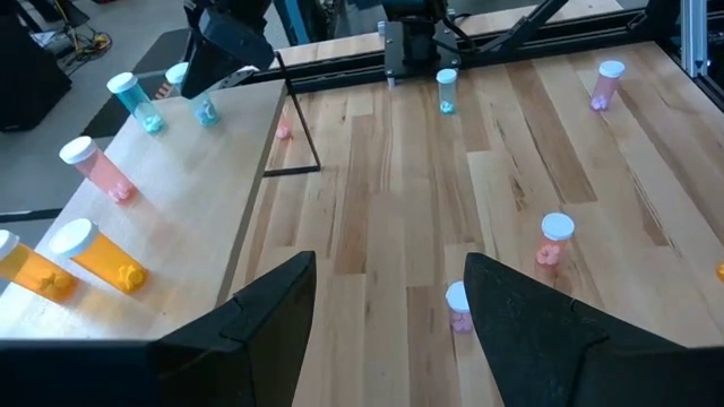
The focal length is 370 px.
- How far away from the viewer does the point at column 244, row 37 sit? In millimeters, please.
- ~327 millimeters
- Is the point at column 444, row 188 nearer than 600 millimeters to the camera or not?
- yes
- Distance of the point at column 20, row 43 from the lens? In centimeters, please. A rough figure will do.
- ~248 centimeters
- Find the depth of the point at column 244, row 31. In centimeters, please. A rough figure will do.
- ~32 centimeters
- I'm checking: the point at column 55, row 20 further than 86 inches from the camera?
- yes
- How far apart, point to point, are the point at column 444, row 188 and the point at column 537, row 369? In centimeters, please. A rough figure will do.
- ~40 centimeters
